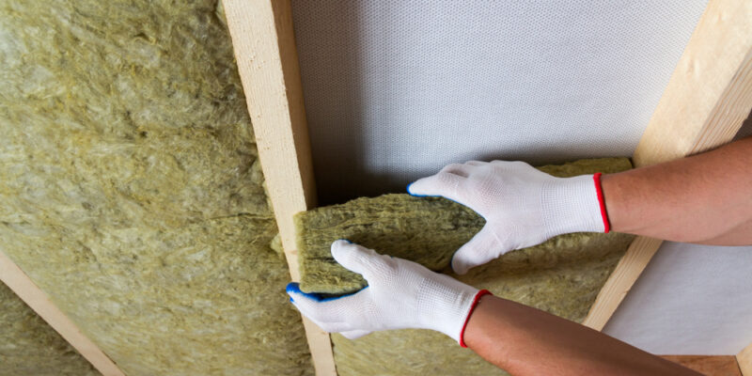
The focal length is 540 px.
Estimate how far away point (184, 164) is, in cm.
56.3
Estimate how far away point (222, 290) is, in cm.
72.9
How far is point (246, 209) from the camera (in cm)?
61.8
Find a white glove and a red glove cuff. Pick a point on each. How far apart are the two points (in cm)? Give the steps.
White glove: at (388, 296), depth ≈ 59.7 cm
Red glove cuff: at (602, 201), depth ≈ 59.0 cm
Gap in the image plane ≈ 25.7 cm
Depth gap = 59.7 - 59.0 = 0.7 cm
Straight-line distance = √(gap in the image plane² + depth gap²) = √(25.7² + 0.7²) = 25.7 cm
